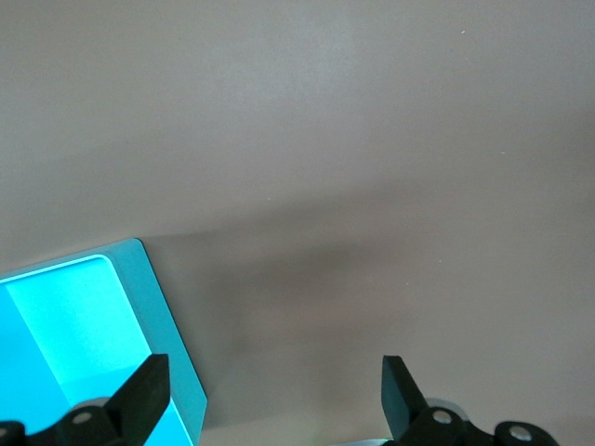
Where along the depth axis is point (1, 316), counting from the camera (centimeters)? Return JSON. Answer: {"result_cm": 52.8}
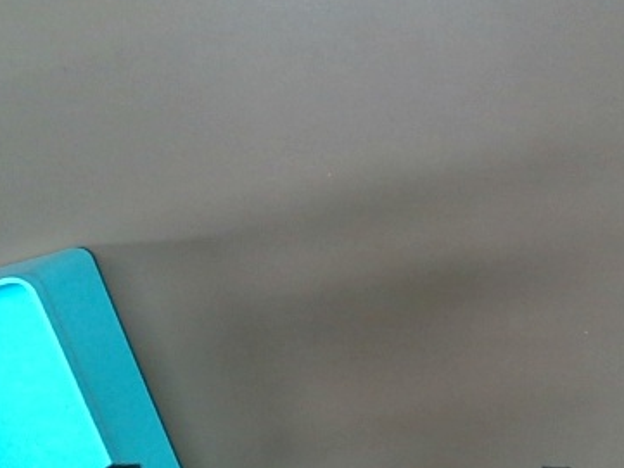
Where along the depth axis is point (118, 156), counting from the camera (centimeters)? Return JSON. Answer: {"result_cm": 51.9}
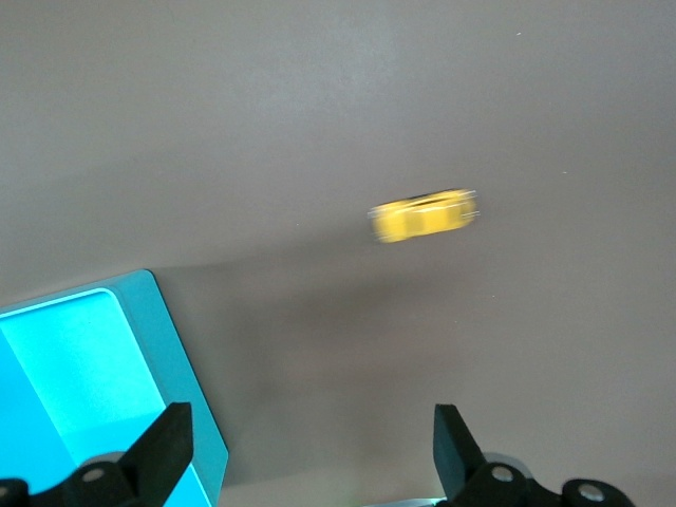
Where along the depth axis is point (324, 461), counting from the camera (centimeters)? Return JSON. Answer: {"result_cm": 59.7}
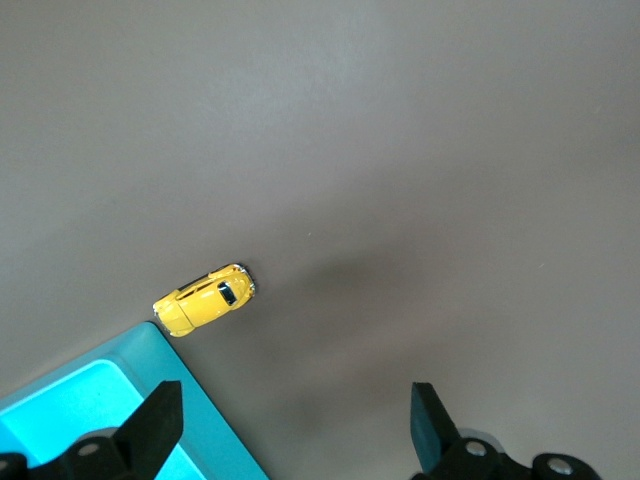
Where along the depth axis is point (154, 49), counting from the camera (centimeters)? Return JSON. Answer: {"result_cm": 36.5}
